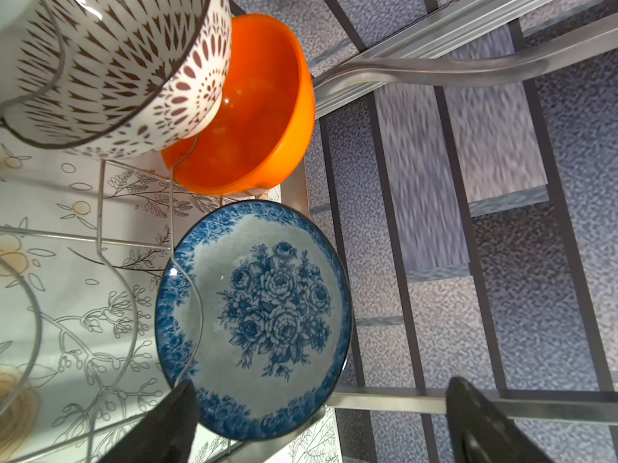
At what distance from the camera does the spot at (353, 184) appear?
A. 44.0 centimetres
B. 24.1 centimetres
A
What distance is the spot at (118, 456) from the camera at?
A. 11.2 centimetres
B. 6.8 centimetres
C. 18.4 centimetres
B
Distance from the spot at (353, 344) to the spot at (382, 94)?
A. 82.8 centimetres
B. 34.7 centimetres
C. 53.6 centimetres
B
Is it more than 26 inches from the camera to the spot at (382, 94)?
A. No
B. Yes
A
